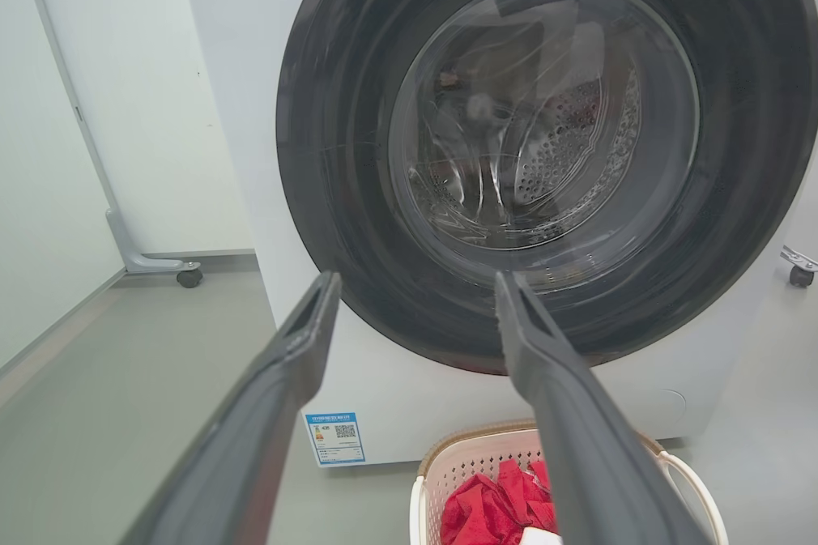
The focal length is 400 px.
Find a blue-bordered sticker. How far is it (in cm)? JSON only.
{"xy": [333, 426], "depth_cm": 54.4}
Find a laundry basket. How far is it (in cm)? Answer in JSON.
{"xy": [473, 453], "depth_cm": 50.0}
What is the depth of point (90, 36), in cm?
83.7
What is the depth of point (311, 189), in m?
0.359
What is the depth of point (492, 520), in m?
0.455
